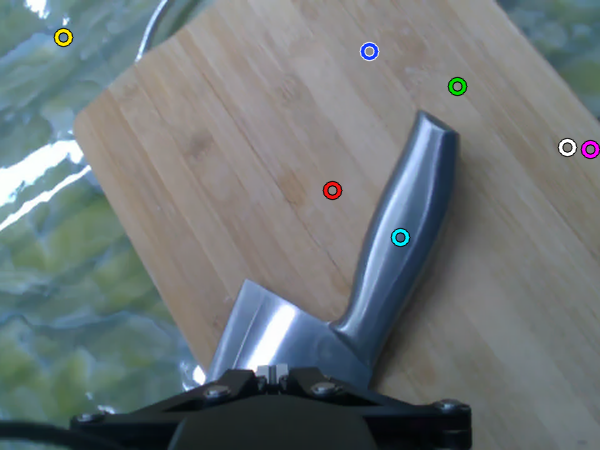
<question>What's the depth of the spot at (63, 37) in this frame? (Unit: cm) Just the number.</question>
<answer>38.1</answer>
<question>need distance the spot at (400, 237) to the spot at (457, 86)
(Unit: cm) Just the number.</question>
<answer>8.2</answer>
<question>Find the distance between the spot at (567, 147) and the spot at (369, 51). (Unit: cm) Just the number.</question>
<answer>10.6</answer>
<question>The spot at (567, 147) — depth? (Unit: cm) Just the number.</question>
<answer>26.2</answer>
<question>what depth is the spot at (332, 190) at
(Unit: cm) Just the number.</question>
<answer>29.5</answer>
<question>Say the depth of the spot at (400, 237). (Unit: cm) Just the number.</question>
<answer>26.1</answer>
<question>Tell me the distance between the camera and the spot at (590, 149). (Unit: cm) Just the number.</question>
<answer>25.9</answer>
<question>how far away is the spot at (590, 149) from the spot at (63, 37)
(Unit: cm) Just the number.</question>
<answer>33.0</answer>
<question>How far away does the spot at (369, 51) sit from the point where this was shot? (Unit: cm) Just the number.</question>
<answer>29.3</answer>
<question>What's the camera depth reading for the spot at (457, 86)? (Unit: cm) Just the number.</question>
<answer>27.8</answer>
